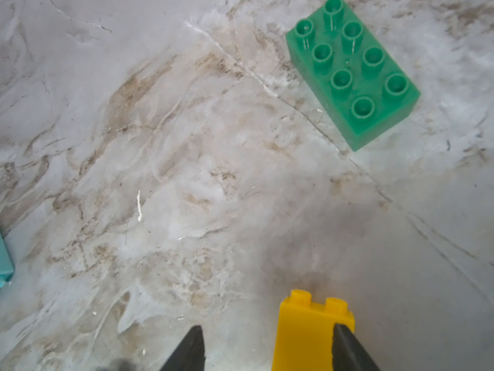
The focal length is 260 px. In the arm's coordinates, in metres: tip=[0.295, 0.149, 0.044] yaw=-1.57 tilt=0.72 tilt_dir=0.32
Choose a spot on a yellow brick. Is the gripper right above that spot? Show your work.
Yellow brick: at (304, 354)
Where the gripper would land: (281, 327)
Gap right in the picture ≈ 0.010 m
Gap up in the picture ≈ -0.009 m
Picture right, in the arm's axes = (cos(yaw), sin(yaw)) = (cos(-1.57), sin(-1.57)) = (0.001, -1.000)
Picture up, in the arm's axes = (-sin(yaw), cos(yaw)) = (1.000, 0.001)
Move = gap right × picture right + gap up × picture up = 0.010 × (0.001, -1.000) + (-0.009) × (1.000, 0.001) = (-0.009, -0.010) m
Goal = tip + move = (0.295, 0.149) + (-0.009, -0.010) = (0.286, 0.139) m
Distance to move = √((-0.009)² + (-0.010)²) = 0.013 m
Lined up (within 0.02 m)? 0.013 < 0.02, so yes
